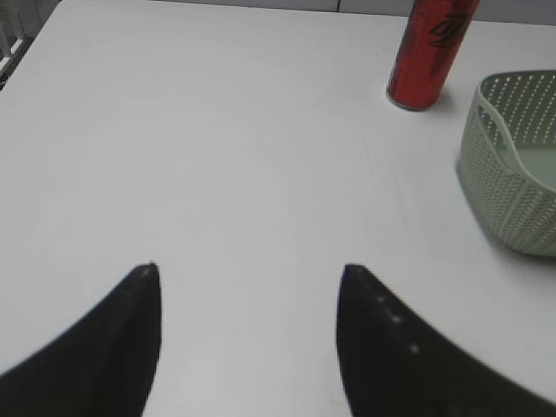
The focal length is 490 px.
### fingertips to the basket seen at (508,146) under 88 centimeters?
Yes

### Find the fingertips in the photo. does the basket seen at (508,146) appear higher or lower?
Higher

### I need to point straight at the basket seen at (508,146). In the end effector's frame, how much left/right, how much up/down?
21.4 centimeters right, 5.3 centimeters down

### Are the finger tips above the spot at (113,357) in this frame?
Yes

